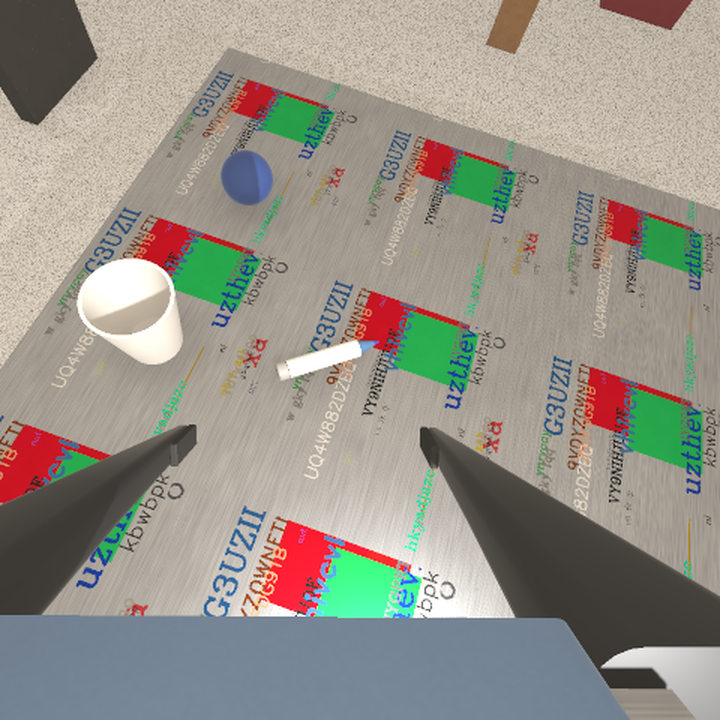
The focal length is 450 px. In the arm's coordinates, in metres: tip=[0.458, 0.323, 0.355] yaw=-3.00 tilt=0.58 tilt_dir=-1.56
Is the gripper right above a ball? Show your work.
Ball: pixel (246, 177)
Where the gripper would land: (298, 500)
Error right in the image ≈ -0.069 m
Error up in the image ≈ 0.316 m
Image right, in the arm's axes = (cos(yaw), sin(yaw)) = (cos(-3.00), sin(-3.00)) = (-0.990, -0.141)
Image up, in the arm's axes = (-sin(yaw), cos(yaw)) = (0.141, -0.990)
Move = error right * image right + error up * image up = -0.069 * (-0.990, -0.141) + 0.316 * (0.141, -0.990) = (0.113, -0.303) m
Target = tip + move = (0.458, 0.323) + (0.113, -0.303) = (0.571, 0.020) m
Distance to move = sqrt(0.113^2 + (-0.303)^2) = 0.323 m
Lined up (within 0.02 m)? 0.323 >= 0.02, so no
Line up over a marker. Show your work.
Marker: pixel (323, 359)
Where the gripper would land: (298, 500)
Error right in the image ≈ 0.017 m
Error up in the image ≈ 0.129 m
Image right, in the arm's axes = (cos(yaw), sin(yaw)) = (cos(-3.00), sin(-3.00)) = (-0.990, -0.141)
Image up, in the arm's axes = (-sin(yaw), cos(yaw)) = (0.141, -0.990)
Move = error right * image right + error up * image up = 0.017 * (-0.990, -0.141) + 0.129 * (0.141, -0.990) = (0.001, -0.130) m
Target = tip + move = (0.458, 0.323) + (0.001, -0.130) = (0.459, 0.193) m
Distance to move = sqrt(0.001^2 + (-0.130)^2) = 0.130 m
Lined up before moving (within 0.02 m)? 0.130 >= 0.02, so no
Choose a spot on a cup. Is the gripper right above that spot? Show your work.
Cup: pixel (132, 309)
Where the gripper would land: (298, 500)
Error right in the image ≈ -0.164 m
Error up in the image ≈ 0.167 m
Image right, in the arm's axes = (cos(yaw), sin(yaw)) = (cos(-3.00), sin(-3.00)) = (-0.990, -0.141)
Image up, in the arm's axes = (-sin(yaw), cos(yaw)) = (0.141, -0.990)
Move = error right * image right + error up * image up = -0.164 * (-0.990, -0.141) + 0.167 * (0.141, -0.990) = (0.186, -0.142) m
Target = tip + move = (0.458, 0.323) + (0.186, -0.142) = (0.644, 0.181) m
Distance to move = sqrt(0.186^2 + (-0.142)^2) = 0.234 m
Lined up (within 0.02 m)? 0.234 >= 0.02, so no
